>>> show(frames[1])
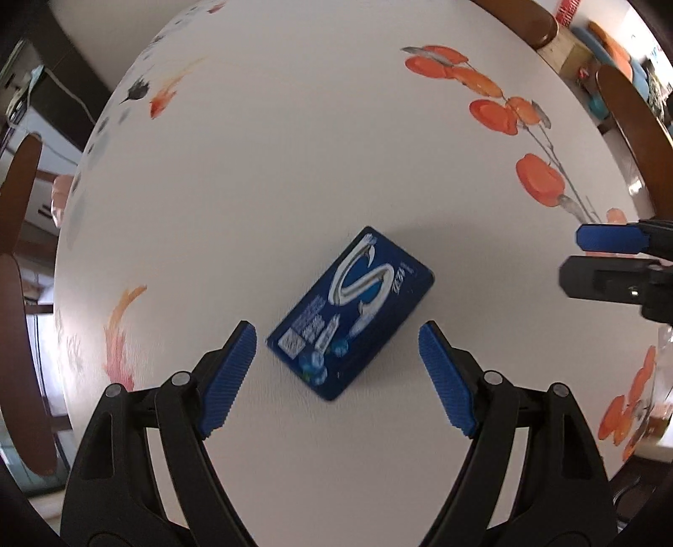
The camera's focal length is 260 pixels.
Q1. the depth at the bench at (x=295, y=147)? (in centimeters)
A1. Close to 18.4cm.

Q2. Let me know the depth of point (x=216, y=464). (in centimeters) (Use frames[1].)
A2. I'd say 12.9cm.

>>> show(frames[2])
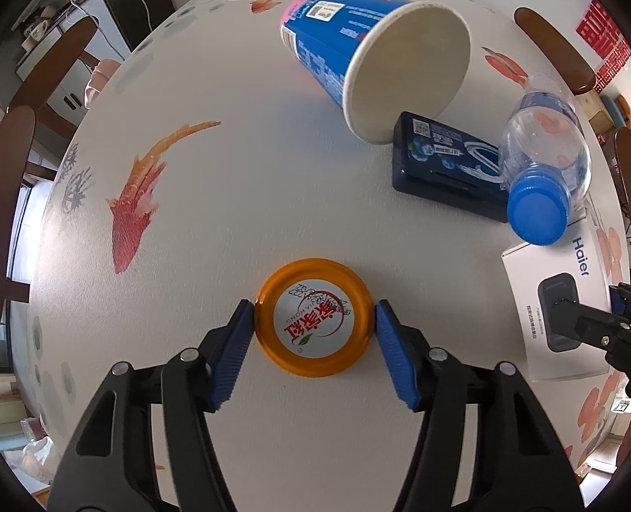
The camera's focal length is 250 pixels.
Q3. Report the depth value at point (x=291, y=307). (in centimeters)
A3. Point (x=291, y=307) sits about 11.1cm away.

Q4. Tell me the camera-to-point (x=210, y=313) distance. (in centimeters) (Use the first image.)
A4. The camera is 15.6cm from point (x=210, y=313).

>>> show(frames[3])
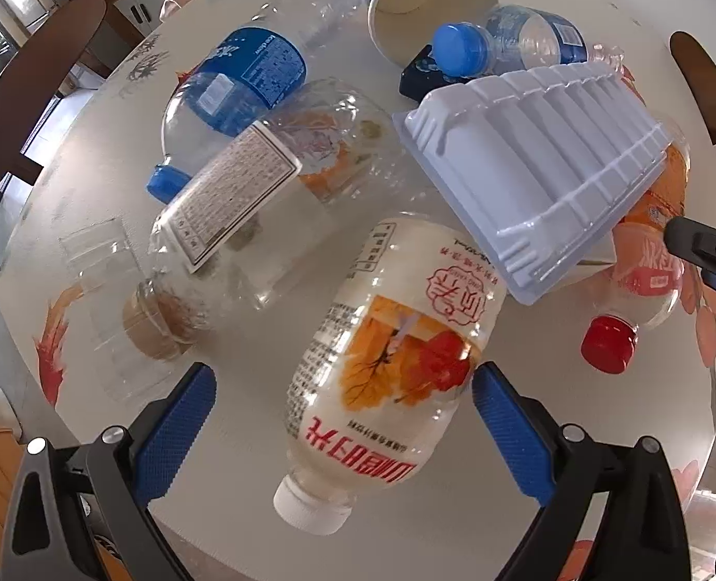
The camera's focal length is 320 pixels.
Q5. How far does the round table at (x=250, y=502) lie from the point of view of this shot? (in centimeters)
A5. I'd estimate 13.3cm.

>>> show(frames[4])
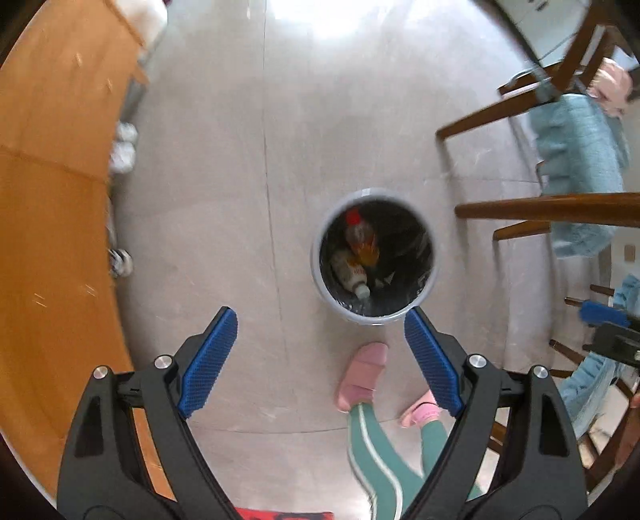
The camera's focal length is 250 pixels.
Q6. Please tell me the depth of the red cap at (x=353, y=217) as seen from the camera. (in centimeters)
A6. The red cap at (x=353, y=217) sits about 46.9cm away.

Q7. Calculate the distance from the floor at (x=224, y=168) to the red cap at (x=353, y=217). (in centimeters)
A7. It comes to 40.0cm.

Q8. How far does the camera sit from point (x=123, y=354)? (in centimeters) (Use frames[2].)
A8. Approximately 11.8cm.

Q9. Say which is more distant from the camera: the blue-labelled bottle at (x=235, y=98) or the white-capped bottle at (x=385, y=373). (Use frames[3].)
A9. I'd go with the blue-labelled bottle.

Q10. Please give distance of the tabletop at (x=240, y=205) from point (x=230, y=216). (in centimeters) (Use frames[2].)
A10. Straight line: 0.8cm.

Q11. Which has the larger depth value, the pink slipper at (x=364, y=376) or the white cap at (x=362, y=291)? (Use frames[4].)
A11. Farther: the pink slipper

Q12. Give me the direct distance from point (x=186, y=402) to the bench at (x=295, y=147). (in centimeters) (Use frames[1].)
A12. About 18.1cm, straight-line.

